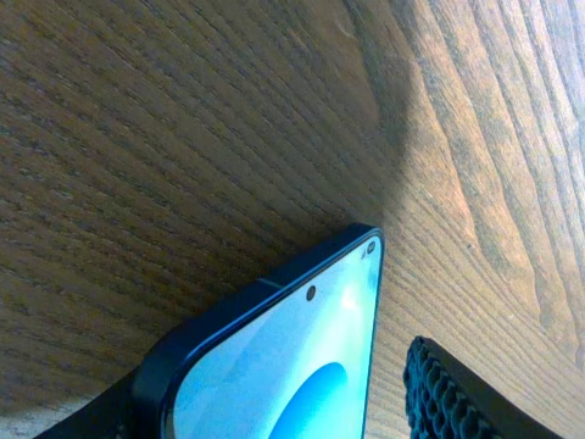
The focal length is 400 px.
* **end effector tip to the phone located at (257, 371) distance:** 2.0 cm
